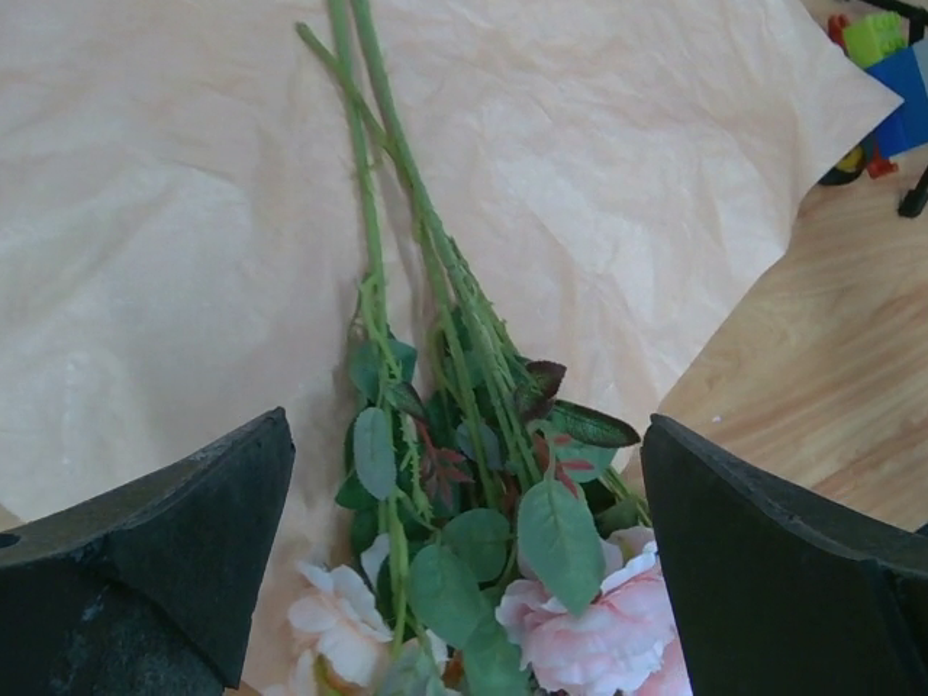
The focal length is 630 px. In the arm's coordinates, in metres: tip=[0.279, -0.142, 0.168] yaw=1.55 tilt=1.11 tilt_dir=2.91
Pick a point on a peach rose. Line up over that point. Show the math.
Peach rose: at (595, 653)
Going straight down, the gripper lands at: (356, 441)
Gap right in the image ≈ 0.077 m
Gap up in the image ≈ -0.074 m
Image right, in the arm's axes = (cos(yaw), sin(yaw)) = (cos(1.55), sin(1.55)) = (0.021, 1.000)
Image up, in the arm's axes = (-sin(yaw), cos(yaw)) = (-1.000, 0.021)
Move = gap right × image right + gap up × image up = 0.077 × (0.021, 1.000) + (-0.074) × (-1.000, 0.021) = (0.076, 0.075) m
Goal = tip + move = (0.279, -0.142) + (0.076, 0.075) = (0.355, -0.067) m
Distance to move = √(0.076² + 0.075²) = 0.107 m
Lined up already (within 0.02 m)? 0.107 ≥ 0.02, so no
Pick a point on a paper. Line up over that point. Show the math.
Paper: at (105, 253)
Going straight down, the gripper lands at: (356, 441)
Gap right in the image ≈ -0.099 m
Gap up in the image ≈ 0.072 m
Image right, in the arm's axes = (cos(yaw), sin(yaw)) = (cos(1.55), sin(1.55)) = (0.021, 1.000)
Image up, in the arm's axes = (-sin(yaw), cos(yaw)) = (-1.000, 0.021)
Move = gap right × image right + gap up × image up = -0.099 × (0.021, 1.000) + 0.072 × (-1.000, 0.021) = (-0.074, -0.097) m
Goal = tip + move = (0.279, -0.142) + (-0.074, -0.097) = (0.205, -0.239) m
Distance to move = √((-0.074)² + (-0.097)²) = 0.122 m
Lined up already (within 0.02 m)? 0.122 ≥ 0.02, so no
